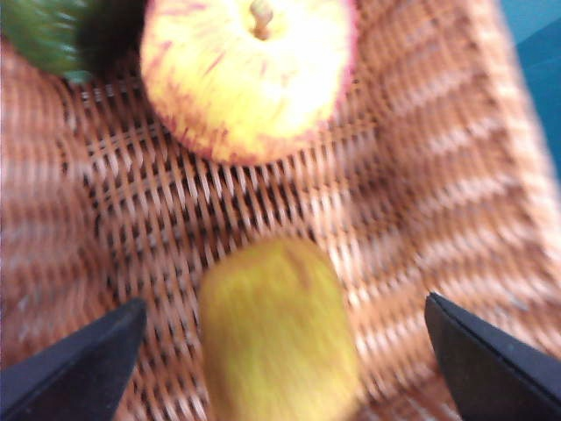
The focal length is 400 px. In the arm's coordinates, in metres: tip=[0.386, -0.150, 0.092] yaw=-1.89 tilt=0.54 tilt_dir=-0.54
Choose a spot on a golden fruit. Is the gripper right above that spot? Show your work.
Golden fruit: pixel (276, 337)
Going straight down, the gripper lands at: (290, 306)
Gap right in the image ≈ -0.004 m
Gap up in the image ≈ -0.009 m
Image right, in the arm's axes = (cos(yaw), sin(yaw)) = (cos(-1.89), sin(-1.89)) = (-0.314, -0.949)
Image up, in the arm's axes = (-sin(yaw), cos(yaw)) = (0.949, -0.314)
Move = gap right × image right + gap up × image up = -0.004 × (-0.314, -0.949) + (-0.009) × (0.949, -0.314) = (-0.007, 0.007) m
Goal = tip + move = (0.386, -0.150) + (-0.007, 0.007) = (0.379, -0.143) m
Distance to move = √((-0.007)² + 0.007²) = 0.010 m
Lined up (within 0.02 m)? 0.010 < 0.02, so yes
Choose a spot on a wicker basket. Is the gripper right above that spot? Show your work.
Wicker basket: pixel (421, 175)
Going straight down, the gripper lands at: (290, 306)
Gap right in the image ≈ 0.062 m
Gap up in the image ≈ 0.052 m
Image right, in the arm's axes = (cos(yaw), sin(yaw)) = (cos(-1.89), sin(-1.89)) = (-0.314, -0.949)
Image up, in the arm's axes = (-sin(yaw), cos(yaw)) = (0.949, -0.314)
Move = gap right × image right + gap up × image up = 0.062 × (-0.314, -0.949) + 0.052 × (0.949, -0.314) = (0.030, -0.075) m
Goal = tip + move = (0.386, -0.150) + (0.030, -0.075) = (0.416, -0.225) m
Distance to move = √(0.030² + (-0.075)²) = 0.081 m
Lined up (within 0.02 m)? 0.081 ≥ 0.02, so no
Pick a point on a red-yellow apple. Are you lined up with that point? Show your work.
Red-yellow apple: pixel (250, 74)
Going straight down, the gripper lands at: (290, 306)
Gap right in the image ≈ -0.013 m
Gap up in the image ≈ 0.066 m
Image right, in the arm's axes = (cos(yaw), sin(yaw)) = (cos(-1.89), sin(-1.89)) = (-0.314, -0.949)
Image up, in the arm's axes = (-sin(yaw), cos(yaw)) = (0.949, -0.314)
Move = gap right × image right + gap up × image up = -0.013 × (-0.314, -0.949) + 0.066 × (0.949, -0.314) = (0.067, -0.008) m
Goal = tip + move = (0.386, -0.150) + (0.067, -0.008) = (0.453, -0.158) m
Distance to move = √(0.067² + (-0.008)²) = 0.067 m
Lined up (within 0.02 m)? 0.067 ≥ 0.02, so no
